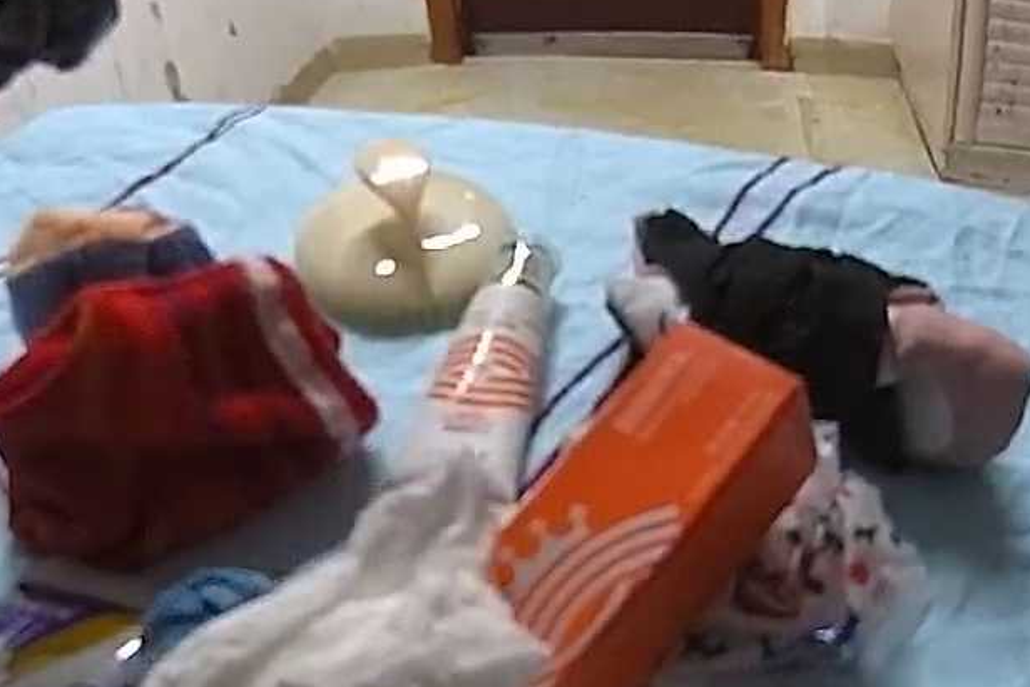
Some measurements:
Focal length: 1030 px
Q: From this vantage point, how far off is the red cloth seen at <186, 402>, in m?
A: 0.197 m
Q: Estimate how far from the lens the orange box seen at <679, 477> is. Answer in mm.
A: 137 mm
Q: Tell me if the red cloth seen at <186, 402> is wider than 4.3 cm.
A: Yes
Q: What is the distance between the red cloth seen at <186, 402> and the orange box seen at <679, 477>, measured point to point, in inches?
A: 3.9 in
